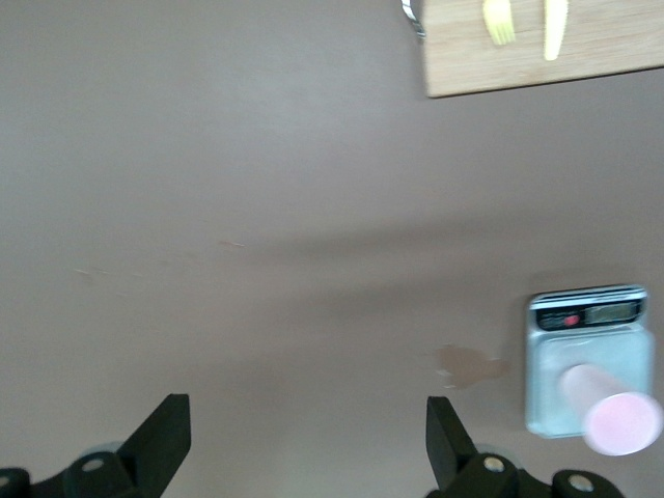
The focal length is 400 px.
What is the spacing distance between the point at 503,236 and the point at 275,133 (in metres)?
0.309

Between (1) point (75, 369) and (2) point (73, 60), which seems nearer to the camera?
(2) point (73, 60)

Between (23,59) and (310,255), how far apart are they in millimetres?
399

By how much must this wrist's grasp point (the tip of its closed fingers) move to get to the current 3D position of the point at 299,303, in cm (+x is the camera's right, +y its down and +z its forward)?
(-3.7, 0.3, 36.2)

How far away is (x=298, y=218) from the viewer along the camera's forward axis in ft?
1.639

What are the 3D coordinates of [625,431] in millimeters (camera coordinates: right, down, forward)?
(313, 192, 431)

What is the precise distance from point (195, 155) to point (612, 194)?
0.512m

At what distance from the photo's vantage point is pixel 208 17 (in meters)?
0.446

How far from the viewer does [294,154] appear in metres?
0.481

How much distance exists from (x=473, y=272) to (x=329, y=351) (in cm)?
21.6

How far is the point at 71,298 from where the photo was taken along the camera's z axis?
52.5 centimetres

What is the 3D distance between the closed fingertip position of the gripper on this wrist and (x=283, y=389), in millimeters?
416

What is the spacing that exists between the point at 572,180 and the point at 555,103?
94 mm

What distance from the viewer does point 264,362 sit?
1.793 ft

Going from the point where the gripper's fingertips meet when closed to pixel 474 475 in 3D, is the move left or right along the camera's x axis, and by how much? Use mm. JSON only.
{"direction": "right", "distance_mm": 45}

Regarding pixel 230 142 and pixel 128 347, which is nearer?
pixel 230 142

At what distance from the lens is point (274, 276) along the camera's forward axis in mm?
518

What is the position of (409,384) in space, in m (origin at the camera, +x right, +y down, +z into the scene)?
(0.102, 0.181, 0.554)

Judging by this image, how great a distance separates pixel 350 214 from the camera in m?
0.499

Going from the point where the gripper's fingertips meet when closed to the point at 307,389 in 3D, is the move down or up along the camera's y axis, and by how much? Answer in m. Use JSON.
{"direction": "down", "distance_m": 0.126}

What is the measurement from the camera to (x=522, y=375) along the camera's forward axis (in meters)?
0.551

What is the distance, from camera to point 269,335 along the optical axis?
1.763ft

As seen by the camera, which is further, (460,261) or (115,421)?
(115,421)

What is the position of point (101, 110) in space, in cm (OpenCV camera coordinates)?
(-27.6, -16.8, 46.9)

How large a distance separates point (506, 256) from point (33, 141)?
597 millimetres
